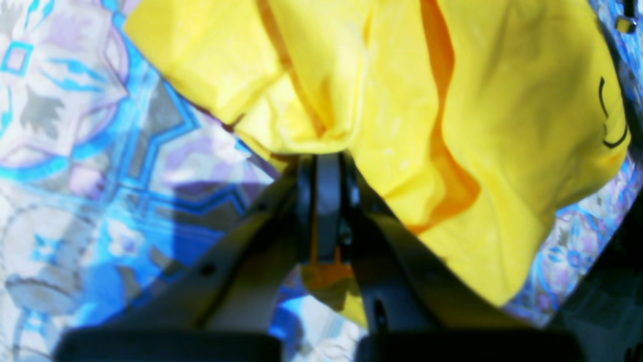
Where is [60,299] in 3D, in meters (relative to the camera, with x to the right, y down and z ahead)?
(-0.101, 0.044, 0.101)

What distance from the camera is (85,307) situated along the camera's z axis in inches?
4.10

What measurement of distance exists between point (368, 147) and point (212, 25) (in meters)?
0.085

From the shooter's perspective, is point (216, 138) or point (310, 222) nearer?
point (310, 222)

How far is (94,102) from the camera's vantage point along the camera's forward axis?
108 millimetres

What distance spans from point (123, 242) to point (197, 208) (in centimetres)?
3.0

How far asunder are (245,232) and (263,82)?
71 mm

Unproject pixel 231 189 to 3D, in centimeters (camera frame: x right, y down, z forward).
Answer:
(-4.4, 0.3, 12.5)

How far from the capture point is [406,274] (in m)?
0.061

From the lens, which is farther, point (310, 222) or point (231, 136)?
point (231, 136)

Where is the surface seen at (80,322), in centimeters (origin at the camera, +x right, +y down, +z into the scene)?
(-9.5, 5.4, 10.4)

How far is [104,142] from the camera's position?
0.356ft

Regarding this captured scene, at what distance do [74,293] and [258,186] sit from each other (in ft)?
0.265

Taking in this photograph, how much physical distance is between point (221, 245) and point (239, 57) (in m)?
0.081

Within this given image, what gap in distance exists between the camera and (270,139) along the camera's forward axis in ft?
0.377

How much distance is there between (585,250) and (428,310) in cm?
26.2

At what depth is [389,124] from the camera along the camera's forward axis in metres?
0.137

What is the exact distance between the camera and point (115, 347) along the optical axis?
0.120 feet

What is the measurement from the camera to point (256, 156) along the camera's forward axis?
12.9 cm

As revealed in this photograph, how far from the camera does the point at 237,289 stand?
0.204 ft
